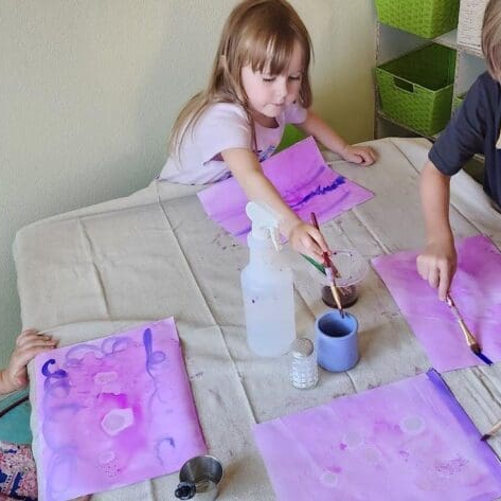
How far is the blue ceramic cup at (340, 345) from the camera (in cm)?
95.9
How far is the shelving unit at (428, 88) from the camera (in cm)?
185.4
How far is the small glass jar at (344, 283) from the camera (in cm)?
111.2
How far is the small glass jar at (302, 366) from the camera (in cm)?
92.6
